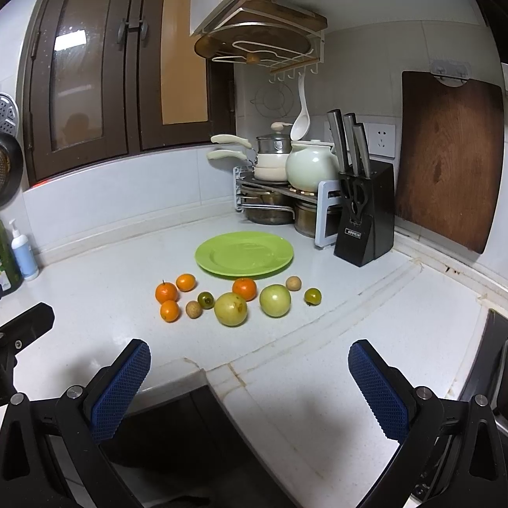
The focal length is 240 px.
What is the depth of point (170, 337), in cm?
33.7
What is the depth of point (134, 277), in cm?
49.1
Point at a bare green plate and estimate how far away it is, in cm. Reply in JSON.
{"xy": [244, 254], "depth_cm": 55.8}
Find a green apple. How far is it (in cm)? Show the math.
Pixel: (275, 299)
Edges: (275, 284), (275, 318)
Span in the image = 318 - 284 = 34 px
Physical span ~ 5.2 cm
Distance = focal length * physical span / span in the image = 240 * 5.2 / 34 = 36.7 cm
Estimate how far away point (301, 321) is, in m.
0.363
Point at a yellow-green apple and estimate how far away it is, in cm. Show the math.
Pixel: (231, 308)
Edges: (223, 294), (239, 325)
Span in the image = sqrt((239 - 223)**2 + (325 - 294)**2) = 35 px
Physical span ~ 5.1 cm
Distance = focal length * physical span / span in the image = 240 * 5.1 / 35 = 35.0 cm
